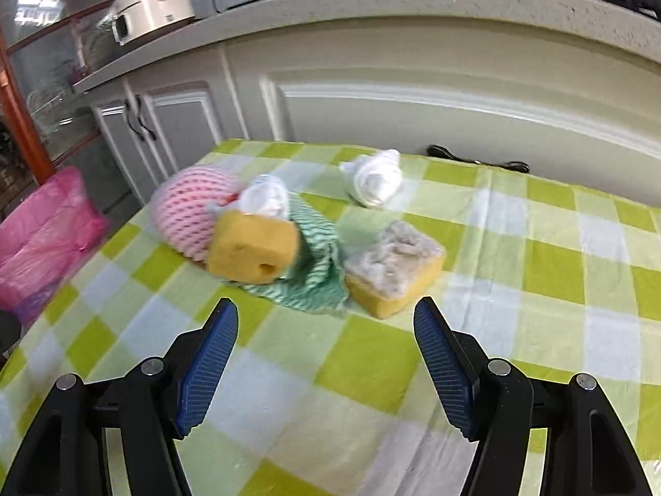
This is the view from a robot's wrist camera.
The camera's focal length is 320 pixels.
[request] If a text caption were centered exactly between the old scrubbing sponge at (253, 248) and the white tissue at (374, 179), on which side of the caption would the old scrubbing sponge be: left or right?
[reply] left
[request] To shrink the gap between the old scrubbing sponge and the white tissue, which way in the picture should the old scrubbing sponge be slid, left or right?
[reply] right
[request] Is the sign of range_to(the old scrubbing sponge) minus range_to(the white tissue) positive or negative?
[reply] negative
